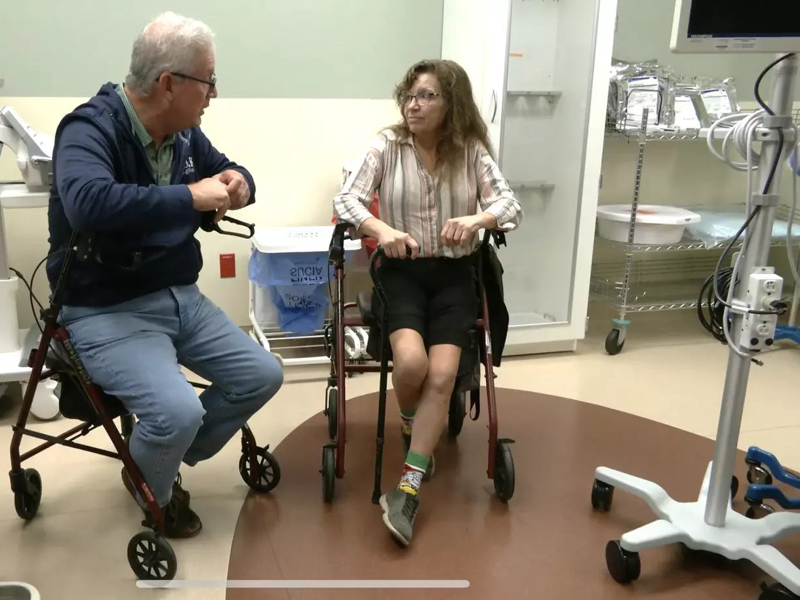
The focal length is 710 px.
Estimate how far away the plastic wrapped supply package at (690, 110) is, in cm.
332.6
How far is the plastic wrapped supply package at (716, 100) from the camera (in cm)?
342.0
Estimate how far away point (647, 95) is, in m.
3.203
